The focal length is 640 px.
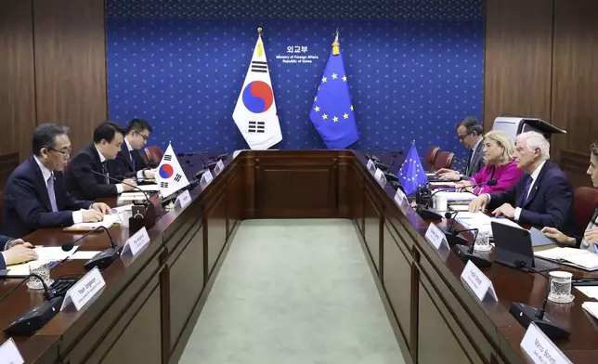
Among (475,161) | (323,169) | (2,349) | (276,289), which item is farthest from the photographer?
(323,169)

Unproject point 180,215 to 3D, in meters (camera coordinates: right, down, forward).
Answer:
(-0.59, 0.17, 3.18)

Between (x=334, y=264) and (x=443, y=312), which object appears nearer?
(x=443, y=312)

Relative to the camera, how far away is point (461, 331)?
6.39 feet

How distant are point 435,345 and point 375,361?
0.95 m

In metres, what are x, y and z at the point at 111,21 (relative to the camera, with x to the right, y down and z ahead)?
(-2.29, -1.96, 7.87)

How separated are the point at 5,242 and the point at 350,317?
2059 mm

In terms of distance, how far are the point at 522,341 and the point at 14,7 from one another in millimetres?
7842

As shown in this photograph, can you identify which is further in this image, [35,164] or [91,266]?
[35,164]

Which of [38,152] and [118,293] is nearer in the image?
[118,293]

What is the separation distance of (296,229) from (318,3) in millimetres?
3037

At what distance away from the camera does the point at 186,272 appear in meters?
3.38

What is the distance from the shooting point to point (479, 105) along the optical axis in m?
7.98

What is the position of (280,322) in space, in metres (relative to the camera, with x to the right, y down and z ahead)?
(-0.11, 0.84, 3.84)

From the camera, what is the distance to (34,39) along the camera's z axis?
25.7 ft

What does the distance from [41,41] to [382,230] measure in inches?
220

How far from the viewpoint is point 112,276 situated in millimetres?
2031

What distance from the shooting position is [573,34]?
7.86 metres

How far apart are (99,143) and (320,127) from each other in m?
3.73

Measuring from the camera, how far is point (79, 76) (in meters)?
7.92

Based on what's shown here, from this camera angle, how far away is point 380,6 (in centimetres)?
789

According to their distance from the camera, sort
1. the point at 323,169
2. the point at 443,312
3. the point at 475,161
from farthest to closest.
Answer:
the point at 323,169
the point at 475,161
the point at 443,312

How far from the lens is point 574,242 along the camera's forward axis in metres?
2.79
